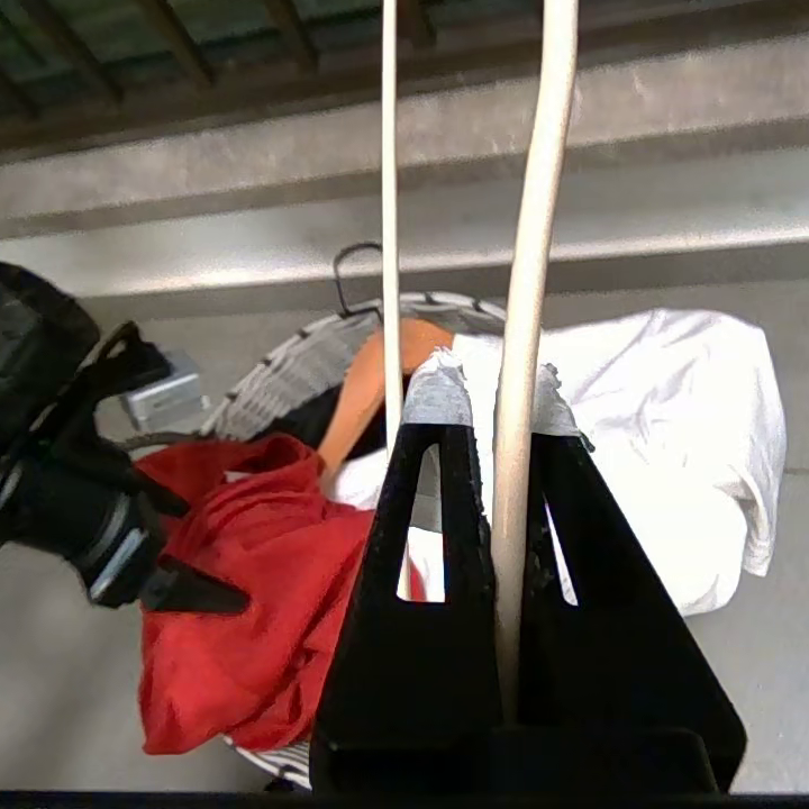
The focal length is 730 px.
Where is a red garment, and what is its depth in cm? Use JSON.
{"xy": [233, 666], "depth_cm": 44.5}
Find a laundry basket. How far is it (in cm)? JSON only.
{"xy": [303, 366], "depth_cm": 64.6}
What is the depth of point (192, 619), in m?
0.45
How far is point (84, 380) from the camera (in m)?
0.34
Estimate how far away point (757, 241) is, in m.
0.84
